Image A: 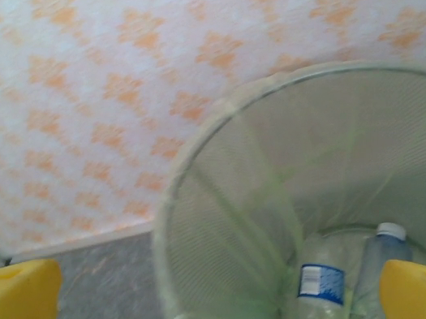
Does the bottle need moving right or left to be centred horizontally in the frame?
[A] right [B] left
B
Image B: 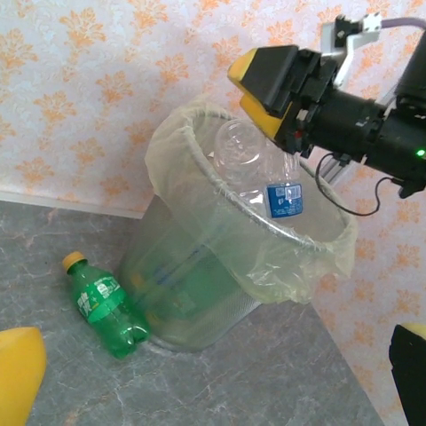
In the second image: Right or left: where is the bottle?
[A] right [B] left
B
